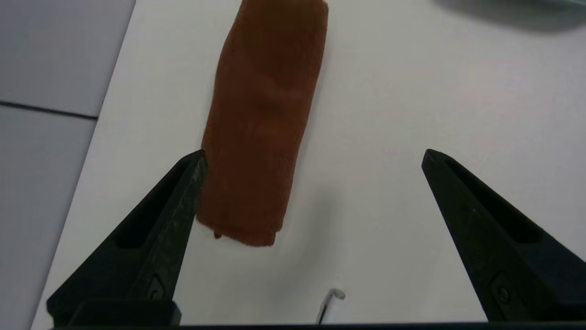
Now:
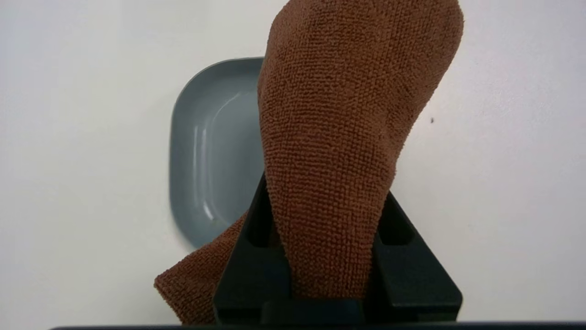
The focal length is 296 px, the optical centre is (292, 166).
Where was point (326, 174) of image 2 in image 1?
moved
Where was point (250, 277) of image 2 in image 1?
on the gripper
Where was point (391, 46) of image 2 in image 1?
moved
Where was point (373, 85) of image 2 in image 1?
moved
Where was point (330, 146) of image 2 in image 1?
moved
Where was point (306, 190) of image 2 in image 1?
moved
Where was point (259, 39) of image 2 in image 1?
out of view
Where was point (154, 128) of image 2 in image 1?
out of view
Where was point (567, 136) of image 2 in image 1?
out of view
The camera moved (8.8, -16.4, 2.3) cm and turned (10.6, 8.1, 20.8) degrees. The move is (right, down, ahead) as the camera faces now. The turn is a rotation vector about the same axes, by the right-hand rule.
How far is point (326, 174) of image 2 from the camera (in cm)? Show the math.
Same point in image 1: it moved, so can't triangulate
Depth by eye ~ 7.3 cm
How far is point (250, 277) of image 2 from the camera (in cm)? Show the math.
Same point in image 1: it moves with the camera, so can't triangulate
Depth by eye ~ 7.0 cm
